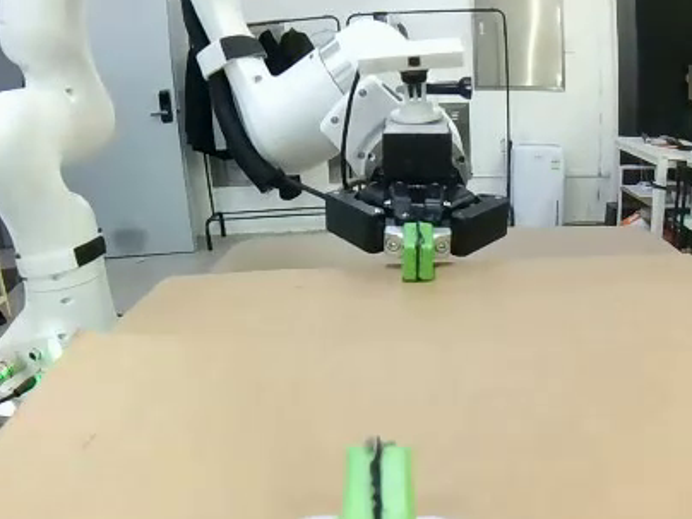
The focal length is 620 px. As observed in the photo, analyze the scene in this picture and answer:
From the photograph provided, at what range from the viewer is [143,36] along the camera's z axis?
138.02 inches

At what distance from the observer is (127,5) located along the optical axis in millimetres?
3456

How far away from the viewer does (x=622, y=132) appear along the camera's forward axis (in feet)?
12.47

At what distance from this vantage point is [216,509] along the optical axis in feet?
0.53

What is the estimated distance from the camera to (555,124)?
3809mm

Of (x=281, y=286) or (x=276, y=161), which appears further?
(x=276, y=161)

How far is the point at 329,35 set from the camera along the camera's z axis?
3.66m

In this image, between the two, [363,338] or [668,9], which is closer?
[363,338]

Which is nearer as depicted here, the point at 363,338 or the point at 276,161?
the point at 363,338

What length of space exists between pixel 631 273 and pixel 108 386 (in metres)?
0.29

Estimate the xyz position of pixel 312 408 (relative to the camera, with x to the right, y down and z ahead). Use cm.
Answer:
(-1.2, 5.3, 21.5)

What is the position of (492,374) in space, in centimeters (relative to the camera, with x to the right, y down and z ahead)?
(5.7, 4.4, 23.1)

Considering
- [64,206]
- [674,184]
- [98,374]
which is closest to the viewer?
[98,374]

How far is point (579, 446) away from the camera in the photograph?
0.18m

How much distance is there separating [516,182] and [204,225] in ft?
6.85

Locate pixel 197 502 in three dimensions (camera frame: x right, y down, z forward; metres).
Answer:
(-0.044, 0.071, 0.166)

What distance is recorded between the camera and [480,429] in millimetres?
195

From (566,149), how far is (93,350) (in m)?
3.99

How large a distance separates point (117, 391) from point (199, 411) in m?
0.04

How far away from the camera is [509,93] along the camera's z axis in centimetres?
376.8

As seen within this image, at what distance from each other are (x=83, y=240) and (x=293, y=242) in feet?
0.94

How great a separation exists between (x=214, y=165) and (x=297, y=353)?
13.266ft

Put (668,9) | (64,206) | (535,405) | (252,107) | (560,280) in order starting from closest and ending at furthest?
(535,405)
(560,280)
(252,107)
(64,206)
(668,9)
